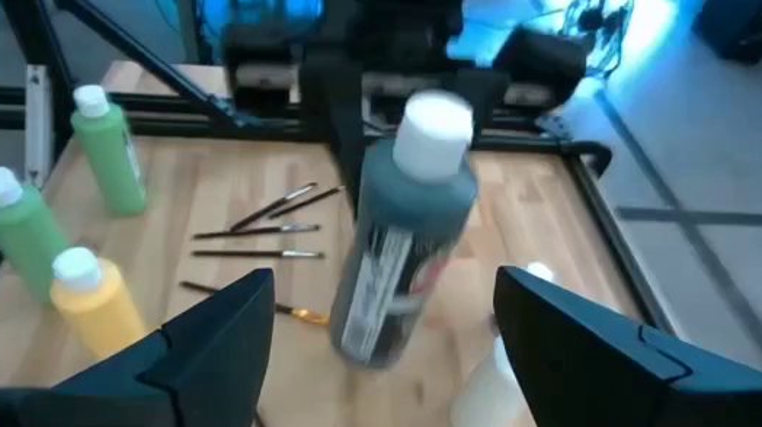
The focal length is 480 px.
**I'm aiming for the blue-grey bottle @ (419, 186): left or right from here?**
right

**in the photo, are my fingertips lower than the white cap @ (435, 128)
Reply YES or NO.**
YES

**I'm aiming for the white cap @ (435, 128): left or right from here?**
right

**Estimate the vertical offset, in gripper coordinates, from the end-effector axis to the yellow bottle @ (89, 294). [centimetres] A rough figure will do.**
down by 12 centimetres

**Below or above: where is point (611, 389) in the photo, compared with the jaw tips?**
below

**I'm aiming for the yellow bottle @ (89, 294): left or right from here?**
left

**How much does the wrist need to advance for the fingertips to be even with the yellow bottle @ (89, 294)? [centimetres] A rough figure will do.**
21 centimetres

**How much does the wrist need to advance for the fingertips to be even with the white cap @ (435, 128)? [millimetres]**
72 millimetres

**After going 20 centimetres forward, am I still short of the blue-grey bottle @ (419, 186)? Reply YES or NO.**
NO

